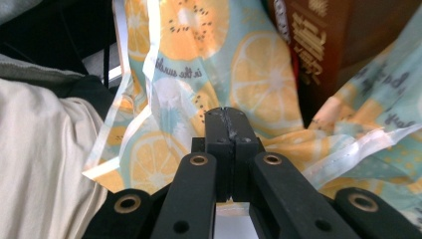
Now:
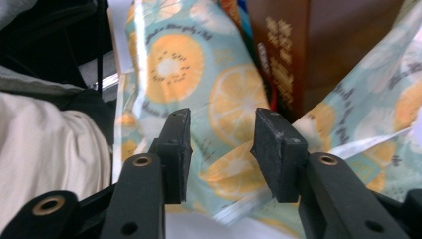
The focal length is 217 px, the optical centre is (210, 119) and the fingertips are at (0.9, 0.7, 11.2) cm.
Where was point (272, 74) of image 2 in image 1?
[294, 39]
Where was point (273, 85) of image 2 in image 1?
[295, 53]
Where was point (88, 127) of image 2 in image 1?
[87, 113]
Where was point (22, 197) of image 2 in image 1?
[15, 185]
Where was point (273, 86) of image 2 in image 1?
[295, 55]
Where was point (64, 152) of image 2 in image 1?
[60, 139]
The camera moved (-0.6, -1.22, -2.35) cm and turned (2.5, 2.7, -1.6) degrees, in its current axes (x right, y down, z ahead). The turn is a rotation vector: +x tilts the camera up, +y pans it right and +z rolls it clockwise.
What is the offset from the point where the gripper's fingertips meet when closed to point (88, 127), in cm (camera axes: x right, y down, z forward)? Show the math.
In image 1: (87, 113)
Lens distortion: small
Corrected for the turn = (87, 113) rotated by (-2.5, -2.7, 1.6) degrees = (73, 119)
Shift in x = 73 − 88 = -15 px
Pixels from centre = 73 − 210 = -137 px
Depth = (focal length × move right − pixels from centre × move ahead) ÷ shift = (217 × (-0.6) − (-137) × (-2.35)) ÷ (-15) = (-130.2 − 321.95) ÷ (-15) = -452.15 ÷ (-15) = 30.1 cm
Right of the camera ≈ -17.1 cm
Down from the camera ≈ 1.2 cm
From the fingertips = (right, down, depth) − fingertips = (-17.1, 1.2, 30.1) − (0.9, 0.7, 11.2) = (-18.0, 0.5, 18.9) cm
Between the fingers? no
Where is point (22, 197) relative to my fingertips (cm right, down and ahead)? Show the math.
In image 1: (15, 185)
Lens distortion: small
Corrected for the turn = (15, 185) rotated by (-2.5, -2.7, 1.6) degrees = (-9, 193)
Shift in x = -9 − 22 = -31 px
Pixels from centre = -9 − 210 = -219 px
Depth = (focal length × move right − pixels from centre × move ahead) ÷ shift = (217 × (-0.6) − (-219) × (-2.35)) ÷ (-31) = (-130.2 − 514.65) ÷ (-31) = -644.85 ÷ (-31) = 20.8 cm
Right of the camera ≈ -18.2 cm
Down from the camera ≈ 7.6 cm
From the fingertips = (right, down, depth) − fingertips = (-18.2, 7.6, 20.8) − (0.9, 0.7, 11.2) = (-19.1, 6.9, 9.6) cm
Between the fingers? no
